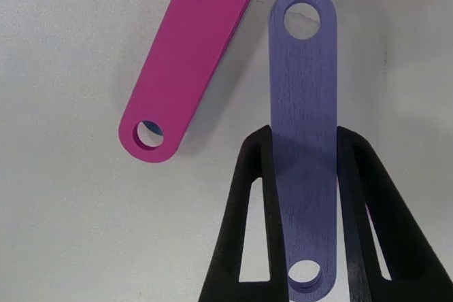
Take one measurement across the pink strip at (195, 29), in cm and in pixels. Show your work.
Actual span ≈ 2.1 cm
Edge pixels: (164, 14), (228, 45)
Span in pixels = √((228 − 164)² + (45 − 14)²) = 71 px
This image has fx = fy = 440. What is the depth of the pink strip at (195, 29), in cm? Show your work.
Depth = focal length × actual span ÷ span in pixels = 440 × 2.1 ÷ 71 = 13.0 cm
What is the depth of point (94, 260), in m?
0.167
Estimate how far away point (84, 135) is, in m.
0.151
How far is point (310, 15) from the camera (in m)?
0.134
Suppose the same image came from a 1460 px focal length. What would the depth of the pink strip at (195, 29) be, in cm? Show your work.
Depth = focal length × actual span ÷ span in pixels = 1460 × 2.1 ÷ 71 = 43.2 cm
